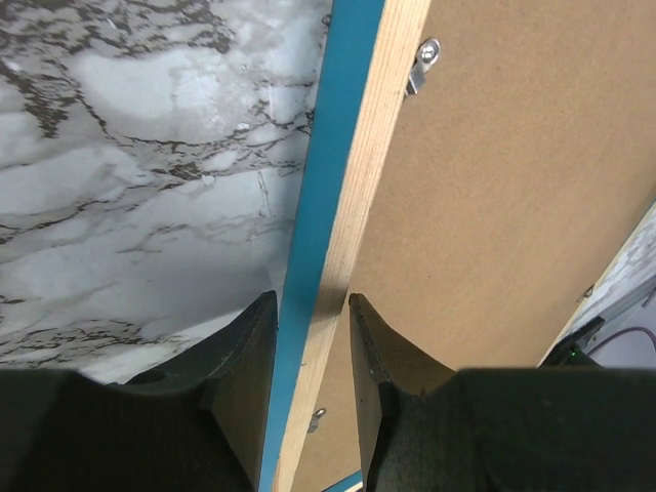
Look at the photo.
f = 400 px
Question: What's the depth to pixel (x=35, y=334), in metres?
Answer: 0.110 metres, roughly.

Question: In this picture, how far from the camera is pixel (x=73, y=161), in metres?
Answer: Looks like 0.091 metres.

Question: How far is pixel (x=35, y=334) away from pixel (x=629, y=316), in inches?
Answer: Roughly 34.8 inches.

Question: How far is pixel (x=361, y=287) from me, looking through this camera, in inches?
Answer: 6.6 inches.

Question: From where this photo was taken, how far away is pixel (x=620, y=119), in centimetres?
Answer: Approximately 20.3 centimetres.

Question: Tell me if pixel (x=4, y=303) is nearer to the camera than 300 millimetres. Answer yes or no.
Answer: Yes

